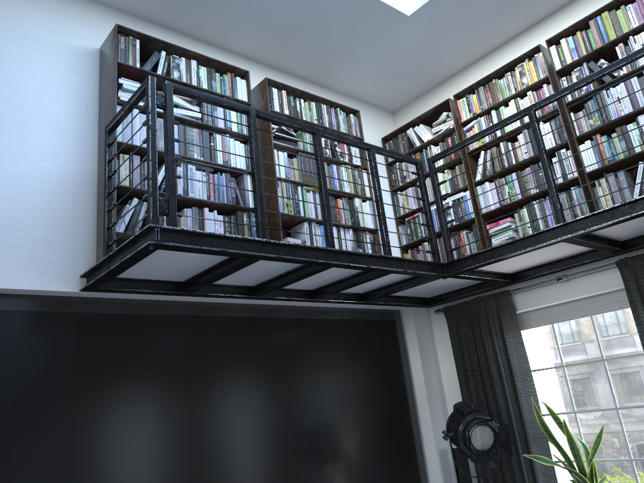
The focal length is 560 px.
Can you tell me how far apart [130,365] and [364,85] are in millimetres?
3337

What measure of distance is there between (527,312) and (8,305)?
3.78 m

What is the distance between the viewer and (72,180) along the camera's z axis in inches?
134

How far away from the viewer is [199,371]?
3657 mm

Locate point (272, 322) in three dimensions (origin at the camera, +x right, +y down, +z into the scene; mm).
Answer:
(-370, 772, 4171)

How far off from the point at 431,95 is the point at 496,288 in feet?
6.74

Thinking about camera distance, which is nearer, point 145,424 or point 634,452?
point 145,424

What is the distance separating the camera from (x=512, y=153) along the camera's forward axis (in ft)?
14.7

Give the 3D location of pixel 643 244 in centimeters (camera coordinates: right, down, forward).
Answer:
(222, 17, 386)

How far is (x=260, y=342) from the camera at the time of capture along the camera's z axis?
13.3ft

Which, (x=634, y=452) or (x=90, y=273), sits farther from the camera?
(x=634, y=452)

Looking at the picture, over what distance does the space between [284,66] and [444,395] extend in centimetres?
325

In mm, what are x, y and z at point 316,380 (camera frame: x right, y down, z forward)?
(-46, 1233, 4251)

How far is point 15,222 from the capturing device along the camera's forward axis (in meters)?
3.11

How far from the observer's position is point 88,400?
316cm

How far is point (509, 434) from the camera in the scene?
3706 millimetres

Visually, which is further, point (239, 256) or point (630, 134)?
point (630, 134)

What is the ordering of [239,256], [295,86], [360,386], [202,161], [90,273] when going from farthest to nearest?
[295,86] → [360,386] → [202,161] → [90,273] → [239,256]

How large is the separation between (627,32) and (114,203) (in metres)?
3.62

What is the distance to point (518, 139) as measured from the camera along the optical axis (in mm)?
4472

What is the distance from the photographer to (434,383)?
4.95 metres

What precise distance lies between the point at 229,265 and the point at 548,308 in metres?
2.72

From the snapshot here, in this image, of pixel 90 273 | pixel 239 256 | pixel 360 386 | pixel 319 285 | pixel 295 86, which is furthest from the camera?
pixel 295 86
